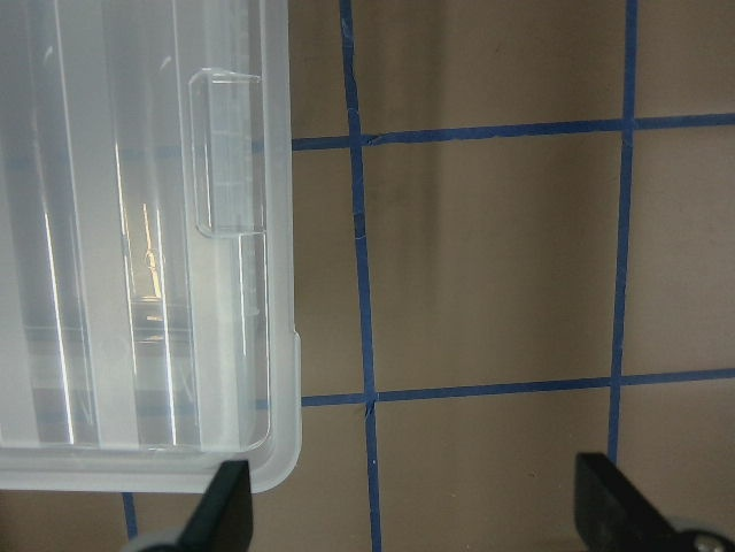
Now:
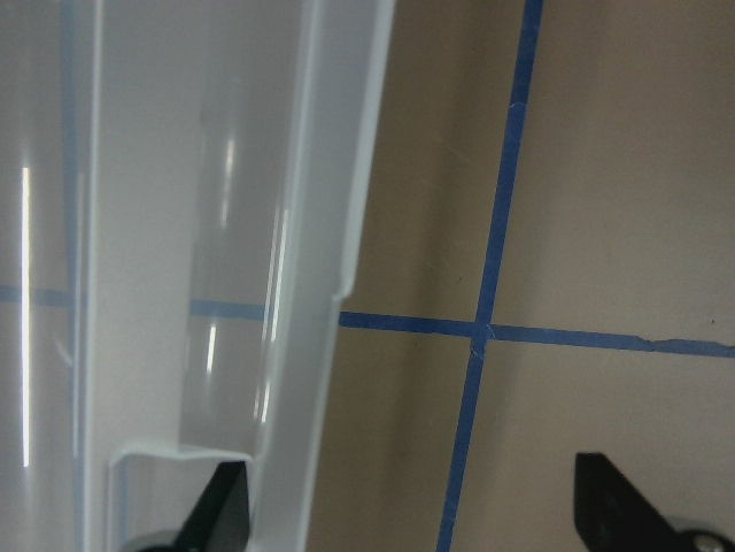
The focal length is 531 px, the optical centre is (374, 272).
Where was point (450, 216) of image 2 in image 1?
[596, 41]
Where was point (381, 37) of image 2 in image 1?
out of view
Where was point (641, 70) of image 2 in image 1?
out of view
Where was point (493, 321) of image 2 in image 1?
[635, 116]
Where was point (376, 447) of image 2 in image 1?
[561, 229]
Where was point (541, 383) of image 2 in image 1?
[677, 160]
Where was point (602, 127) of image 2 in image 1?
out of view
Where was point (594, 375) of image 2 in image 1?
[715, 148]
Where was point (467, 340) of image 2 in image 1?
[619, 134]
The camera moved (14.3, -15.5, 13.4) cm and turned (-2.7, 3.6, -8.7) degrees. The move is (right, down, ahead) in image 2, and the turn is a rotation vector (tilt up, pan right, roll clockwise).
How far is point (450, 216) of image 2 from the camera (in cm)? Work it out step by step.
In image 1: (596, 41)
Lens distortion: small
Without the rotation = (596, 41) rotated by (2.7, -3.6, 8.7) degrees = (596, 51)
Parallax in y = 51 − 216 = -165 px
Pixels from centre = 51 − 272 = -221 px
Depth = (focal length × move down − pixels from centre × move ahead) / parallax = (531 × (-15.5) − (-221) × 13.4) / (-165) = (-8230.5 − (-2961.4)) / (-165) = -5269.1 / (-165) = 31.9 cm
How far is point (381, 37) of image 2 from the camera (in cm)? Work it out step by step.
In image 1: out of view, so can't triangulate
Depth by eye ≈ 28.7 cm
